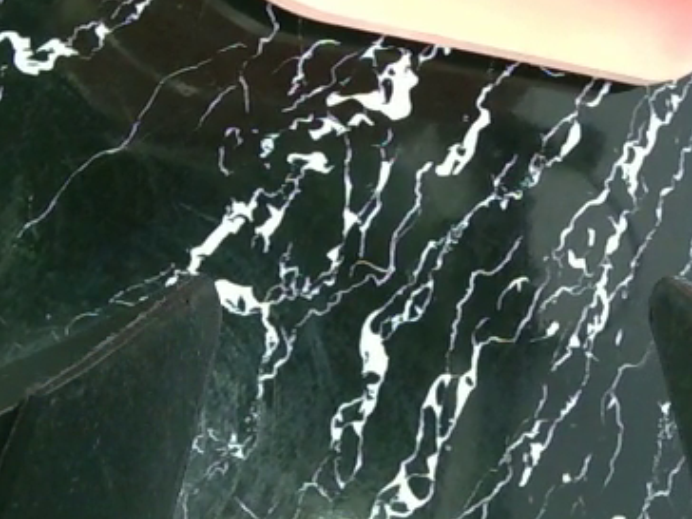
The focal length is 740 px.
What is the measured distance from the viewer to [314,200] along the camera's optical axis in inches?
14.88

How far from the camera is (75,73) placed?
0.330 metres

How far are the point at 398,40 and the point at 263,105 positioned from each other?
0.088 meters

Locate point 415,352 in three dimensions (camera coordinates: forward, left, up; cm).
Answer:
(40.4, -3.8, -5.0)

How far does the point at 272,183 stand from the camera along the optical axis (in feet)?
1.209

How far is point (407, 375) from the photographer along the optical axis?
1.318 feet

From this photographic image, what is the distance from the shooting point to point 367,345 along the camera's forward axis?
0.391 m

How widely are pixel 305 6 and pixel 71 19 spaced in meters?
0.101

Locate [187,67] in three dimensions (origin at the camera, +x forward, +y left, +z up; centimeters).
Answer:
(35.0, 7.3, 8.9)

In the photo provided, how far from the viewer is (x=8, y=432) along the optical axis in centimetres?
8.3

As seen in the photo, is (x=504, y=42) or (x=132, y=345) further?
(x=504, y=42)

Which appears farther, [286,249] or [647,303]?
[647,303]

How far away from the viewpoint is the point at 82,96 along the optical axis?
1.087 feet

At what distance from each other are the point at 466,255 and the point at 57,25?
0.765 ft

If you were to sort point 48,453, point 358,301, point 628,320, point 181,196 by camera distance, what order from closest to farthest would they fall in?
point 48,453 → point 181,196 → point 358,301 → point 628,320

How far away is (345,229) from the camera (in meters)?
0.385

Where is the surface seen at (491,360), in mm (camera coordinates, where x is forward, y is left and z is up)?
(426, -84, -58)

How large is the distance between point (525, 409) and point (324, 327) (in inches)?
5.53

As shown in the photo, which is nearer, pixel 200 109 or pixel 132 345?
pixel 132 345

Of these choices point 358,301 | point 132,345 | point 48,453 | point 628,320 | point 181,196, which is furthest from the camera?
point 628,320

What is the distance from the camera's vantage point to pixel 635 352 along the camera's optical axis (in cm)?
47.8

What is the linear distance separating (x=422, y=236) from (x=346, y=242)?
0.046 m

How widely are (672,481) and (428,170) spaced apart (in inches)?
11.07
